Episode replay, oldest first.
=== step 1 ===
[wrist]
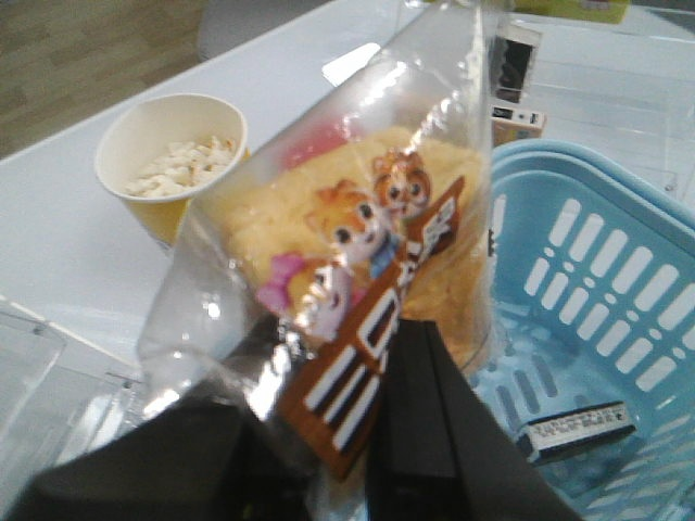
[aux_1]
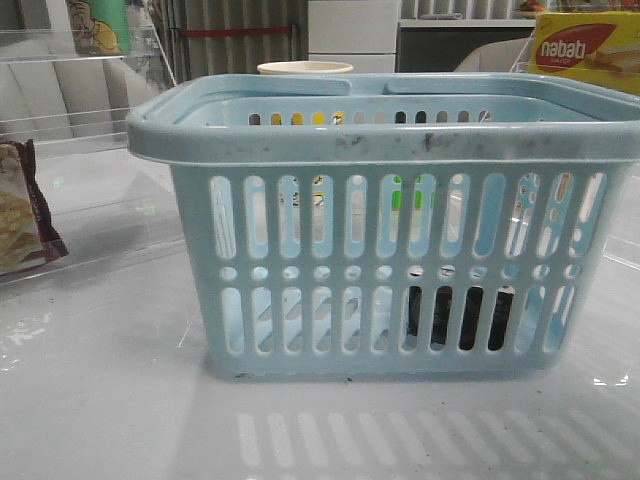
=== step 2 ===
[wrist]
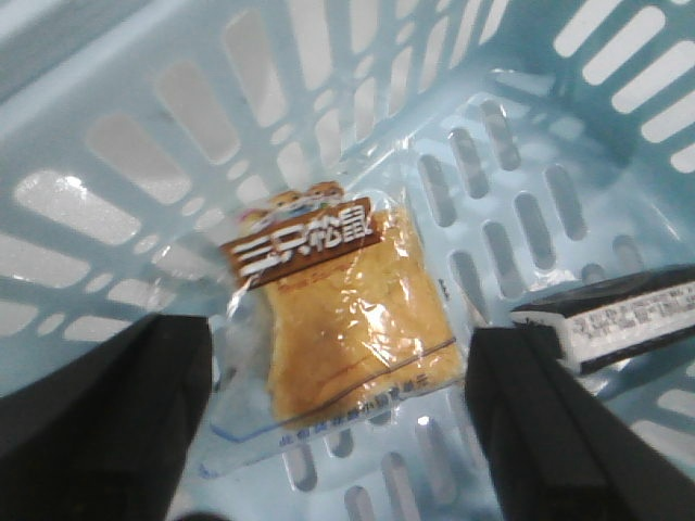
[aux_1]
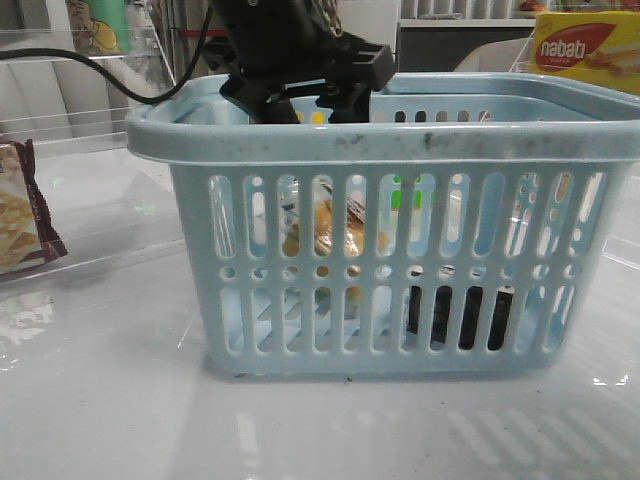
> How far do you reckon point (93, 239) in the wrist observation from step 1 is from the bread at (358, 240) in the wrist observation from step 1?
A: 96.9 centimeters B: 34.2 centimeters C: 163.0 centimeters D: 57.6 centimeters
D
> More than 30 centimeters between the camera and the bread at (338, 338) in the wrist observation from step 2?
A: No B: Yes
A
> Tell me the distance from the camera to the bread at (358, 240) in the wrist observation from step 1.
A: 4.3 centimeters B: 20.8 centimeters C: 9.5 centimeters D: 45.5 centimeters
C
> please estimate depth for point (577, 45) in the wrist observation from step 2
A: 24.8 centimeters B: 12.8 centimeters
A
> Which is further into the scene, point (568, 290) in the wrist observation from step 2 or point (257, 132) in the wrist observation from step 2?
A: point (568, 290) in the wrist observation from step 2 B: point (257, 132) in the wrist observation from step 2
A
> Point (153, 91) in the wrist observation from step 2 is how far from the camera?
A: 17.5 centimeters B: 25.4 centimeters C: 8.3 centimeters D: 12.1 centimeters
D
